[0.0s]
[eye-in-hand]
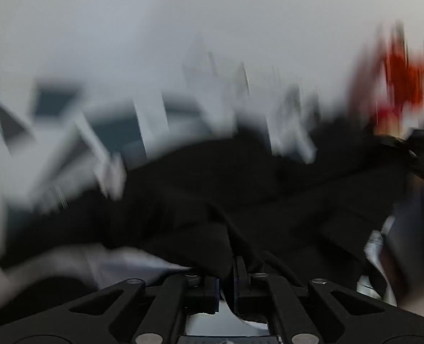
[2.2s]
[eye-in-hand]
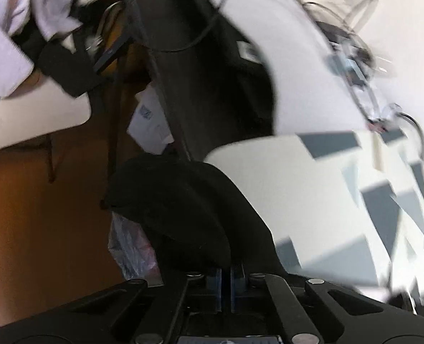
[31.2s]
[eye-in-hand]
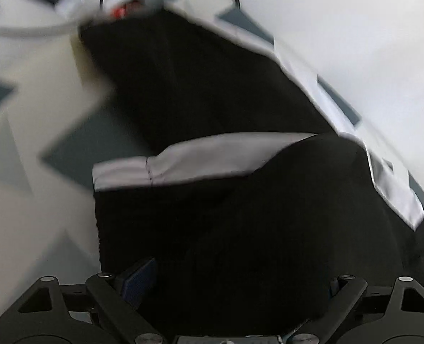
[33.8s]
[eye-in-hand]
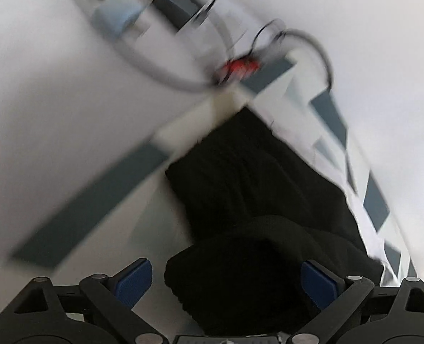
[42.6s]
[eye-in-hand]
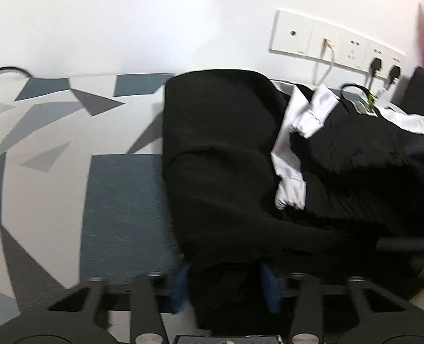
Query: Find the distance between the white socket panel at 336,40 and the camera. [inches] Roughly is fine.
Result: 20
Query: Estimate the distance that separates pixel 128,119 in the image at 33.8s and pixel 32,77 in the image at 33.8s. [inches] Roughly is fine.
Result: 3
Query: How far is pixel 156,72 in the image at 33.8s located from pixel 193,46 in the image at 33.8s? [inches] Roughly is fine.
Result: 4
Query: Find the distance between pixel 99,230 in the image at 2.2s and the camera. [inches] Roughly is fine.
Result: 32
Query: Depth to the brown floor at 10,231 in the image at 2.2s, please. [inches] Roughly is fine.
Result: 26
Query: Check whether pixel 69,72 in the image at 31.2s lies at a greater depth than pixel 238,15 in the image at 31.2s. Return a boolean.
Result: false
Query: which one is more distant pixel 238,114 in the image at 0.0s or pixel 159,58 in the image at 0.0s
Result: pixel 238,114 in the image at 0.0s
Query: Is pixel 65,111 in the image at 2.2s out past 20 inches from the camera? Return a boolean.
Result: false
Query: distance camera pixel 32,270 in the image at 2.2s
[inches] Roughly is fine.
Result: 26
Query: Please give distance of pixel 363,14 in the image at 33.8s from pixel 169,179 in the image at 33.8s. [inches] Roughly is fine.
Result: 17
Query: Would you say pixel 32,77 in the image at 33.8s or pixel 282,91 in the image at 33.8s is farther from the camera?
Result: pixel 282,91 in the image at 33.8s
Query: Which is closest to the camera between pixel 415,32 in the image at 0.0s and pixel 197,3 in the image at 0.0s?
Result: pixel 197,3 in the image at 0.0s
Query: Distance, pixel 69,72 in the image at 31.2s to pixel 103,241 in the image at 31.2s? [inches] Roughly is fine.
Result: 6
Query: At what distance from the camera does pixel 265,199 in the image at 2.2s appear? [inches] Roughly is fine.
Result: 8
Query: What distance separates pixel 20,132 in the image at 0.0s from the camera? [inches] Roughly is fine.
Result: 13
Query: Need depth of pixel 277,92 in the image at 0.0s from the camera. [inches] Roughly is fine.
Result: 25
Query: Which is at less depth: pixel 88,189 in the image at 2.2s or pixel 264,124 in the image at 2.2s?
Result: pixel 264,124 in the image at 2.2s
